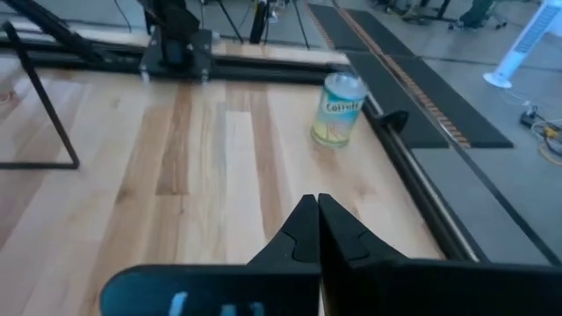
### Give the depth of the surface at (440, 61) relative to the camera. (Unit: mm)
3425 millimeters

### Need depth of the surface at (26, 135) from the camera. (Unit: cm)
39.0 centimeters

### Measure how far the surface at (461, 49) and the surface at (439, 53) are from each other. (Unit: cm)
48.4 centimeters

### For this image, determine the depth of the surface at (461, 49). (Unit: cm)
382.9 centimeters

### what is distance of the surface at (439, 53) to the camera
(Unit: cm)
361.8 centimeters

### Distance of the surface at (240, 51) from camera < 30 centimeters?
no

